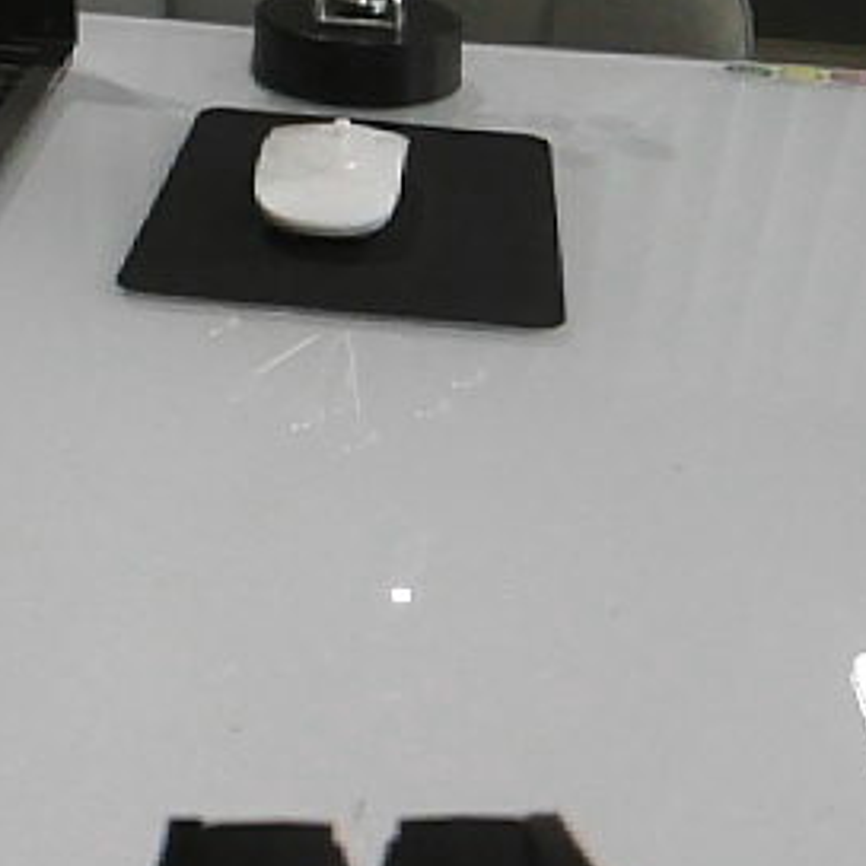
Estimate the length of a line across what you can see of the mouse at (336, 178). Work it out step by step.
Physical span ≈ 5.7 cm
Edges: (256, 178), (402, 178)
Span in the image = 402 − 256 = 146 px
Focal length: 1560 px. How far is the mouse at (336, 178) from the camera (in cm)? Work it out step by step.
Distance = focal length × physical span / span in the image = 1560 × 5.7 / 146 = 60.9 cm
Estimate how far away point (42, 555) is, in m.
0.42
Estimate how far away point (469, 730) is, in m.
0.37
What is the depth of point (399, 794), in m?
0.35
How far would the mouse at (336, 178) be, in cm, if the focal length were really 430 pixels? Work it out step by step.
Distance = focal length × physical span / span in the image = 430 × 5.7 / 146 = 16.8 cm
